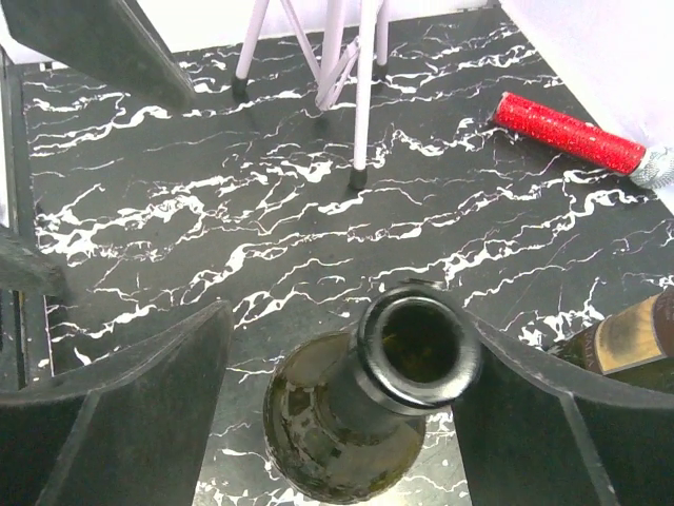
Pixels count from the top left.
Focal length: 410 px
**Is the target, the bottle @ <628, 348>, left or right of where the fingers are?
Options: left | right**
right

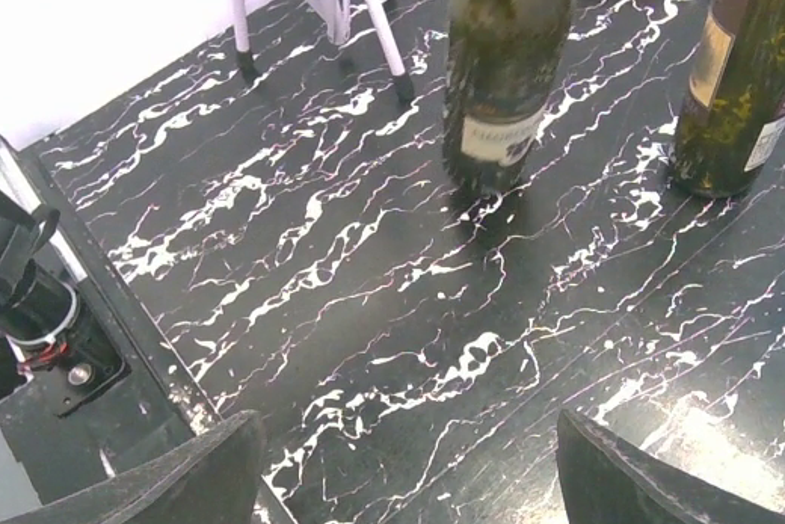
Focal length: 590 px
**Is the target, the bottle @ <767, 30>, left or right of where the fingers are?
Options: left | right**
right

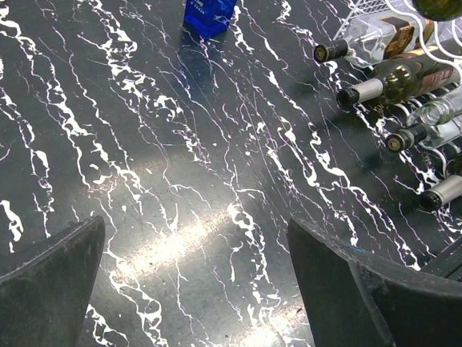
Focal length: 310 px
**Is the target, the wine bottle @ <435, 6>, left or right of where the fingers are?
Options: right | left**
right

